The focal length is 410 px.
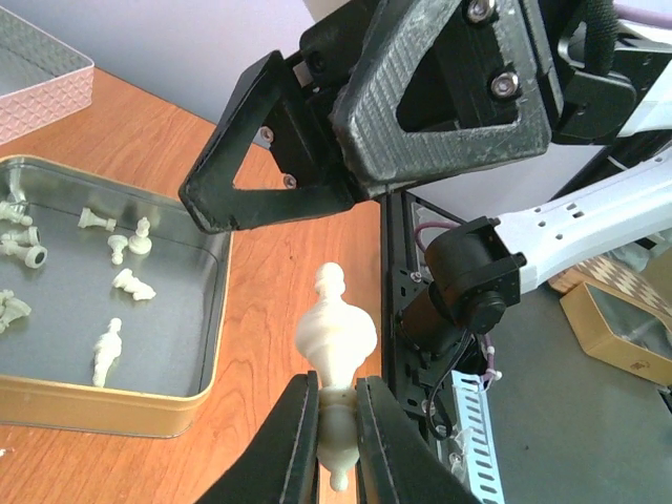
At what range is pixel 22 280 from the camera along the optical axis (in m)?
0.302

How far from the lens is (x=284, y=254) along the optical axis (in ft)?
1.507

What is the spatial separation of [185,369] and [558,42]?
1.001 ft

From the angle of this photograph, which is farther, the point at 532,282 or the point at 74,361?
the point at 532,282

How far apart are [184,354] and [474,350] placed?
1.068 feet

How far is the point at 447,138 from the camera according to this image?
98 mm

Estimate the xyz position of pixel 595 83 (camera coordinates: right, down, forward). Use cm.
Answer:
(8.9, -5.7, 13.7)

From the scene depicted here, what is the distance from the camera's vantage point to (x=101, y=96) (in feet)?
1.638

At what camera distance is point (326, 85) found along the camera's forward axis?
15.4 cm

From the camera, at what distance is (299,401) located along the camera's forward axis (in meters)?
0.076

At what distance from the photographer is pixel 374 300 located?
0.477 m

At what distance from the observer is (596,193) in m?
0.355

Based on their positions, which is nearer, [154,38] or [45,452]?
[45,452]

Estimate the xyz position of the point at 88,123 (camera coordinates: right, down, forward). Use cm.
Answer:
(-27.4, -14.6, 45.6)

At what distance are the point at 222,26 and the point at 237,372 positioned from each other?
0.471m

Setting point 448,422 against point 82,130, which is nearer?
point 448,422

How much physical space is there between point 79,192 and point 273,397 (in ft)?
0.778
